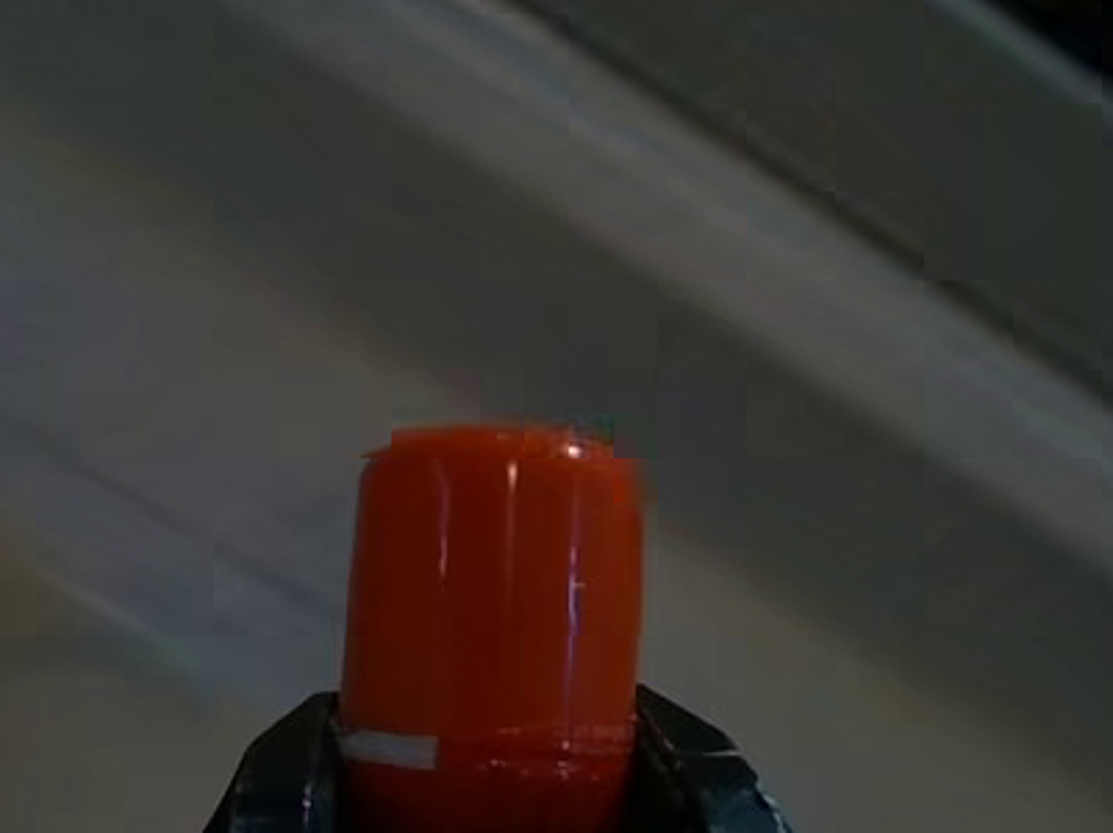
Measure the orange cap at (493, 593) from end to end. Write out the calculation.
True span ≈ 2.5 cm
Edge pixels: (483, 745), (505, 429)
Span in the image = √((505 − 483)² + (745 − 429)²) = 317 px
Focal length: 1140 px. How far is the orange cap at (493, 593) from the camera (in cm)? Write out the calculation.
Depth = focal length × true span / span in the image = 1140 × 2.5 / 317 = 9.0 cm
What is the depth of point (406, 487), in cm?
9.3
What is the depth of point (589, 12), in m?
0.150
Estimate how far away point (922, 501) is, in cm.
17.6
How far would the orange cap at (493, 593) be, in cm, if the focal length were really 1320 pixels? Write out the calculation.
Depth = focal length × true span / span in the image = 1320 × 2.5 / 317 = 10.4 cm
